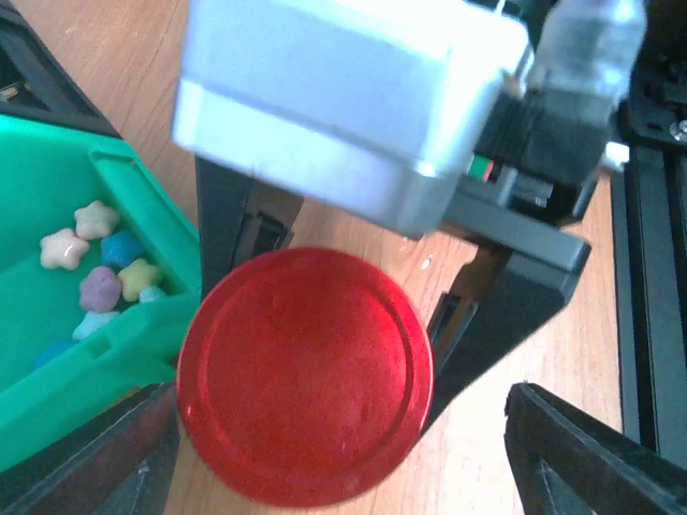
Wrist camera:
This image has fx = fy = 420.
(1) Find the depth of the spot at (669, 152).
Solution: approximately 30.1 centimeters
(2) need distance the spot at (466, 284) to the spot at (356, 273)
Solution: approximately 3.9 centimeters
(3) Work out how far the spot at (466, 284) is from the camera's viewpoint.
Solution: approximately 12.8 centimeters
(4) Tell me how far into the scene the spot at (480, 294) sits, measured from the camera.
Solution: approximately 11.4 centimeters
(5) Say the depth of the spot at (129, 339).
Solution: approximately 14.5 centimeters
